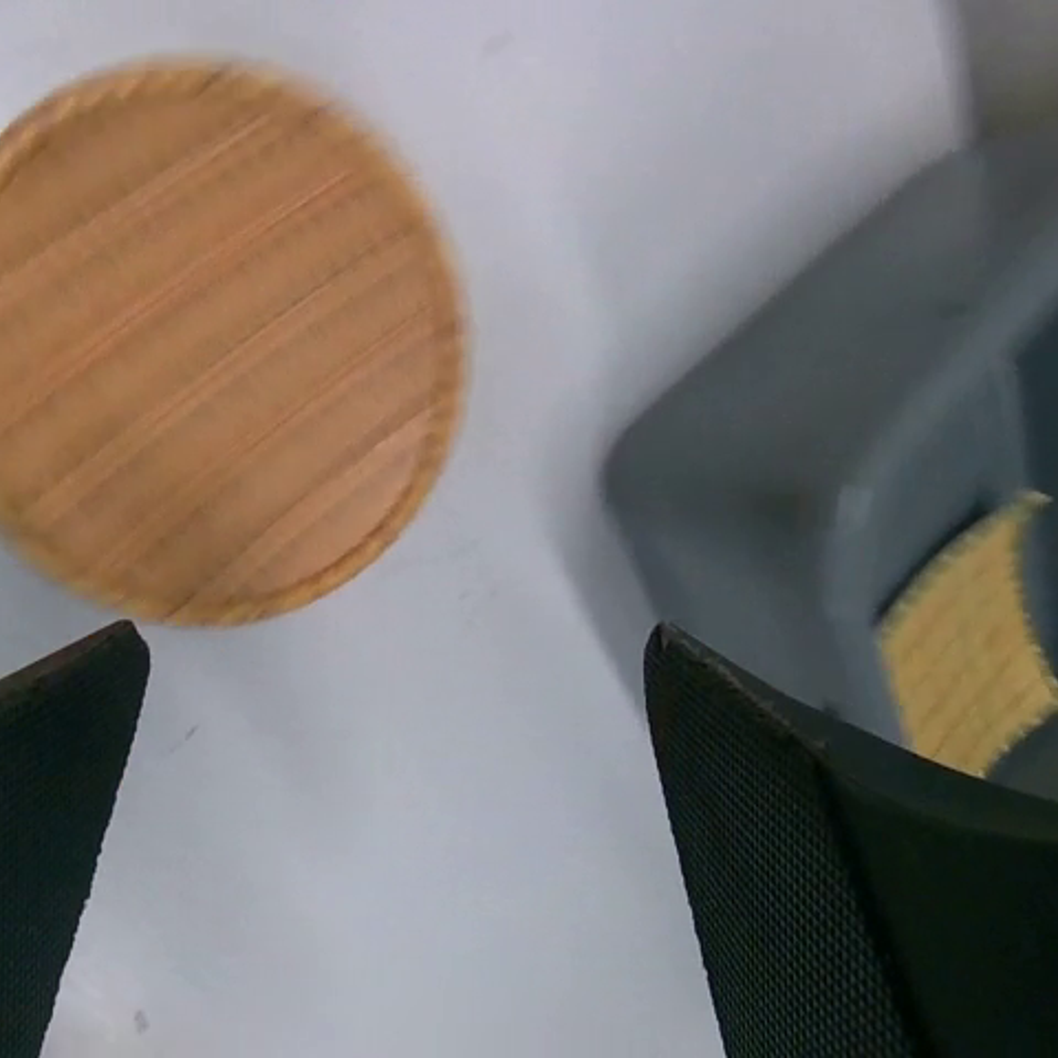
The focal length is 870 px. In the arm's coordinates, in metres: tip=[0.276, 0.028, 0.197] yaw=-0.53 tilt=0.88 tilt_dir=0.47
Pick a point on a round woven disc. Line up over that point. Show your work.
Round woven disc: pixel (195, 336)
Where the gripper would land: (132, 511)
Offset right in the picture ≈ 0.023 m
Offset up in the picture ≈ 0.058 m
Picture right, in the arm's axes = (cos(yaw), sin(yaw)) = (cos(-0.53), sin(-0.53)) = (0.863, -0.506)
Picture up, in the arm's axes = (-sin(yaw), cos(yaw)) = (0.506, 0.863)
Move = offset right × picture right + offset up × picture up = 0.023 × (0.863, -0.506) + 0.058 × (0.506, 0.863) = (0.049, 0.038) m
New position = tip + move = (0.276, 0.028) + (0.049, 0.038) = (0.325, 0.066) m
Length of the move = √(0.049² + 0.038²) = 0.062 m
Lined up to begin with (within 0.02 m)? 0.062 ≥ 0.02, so no
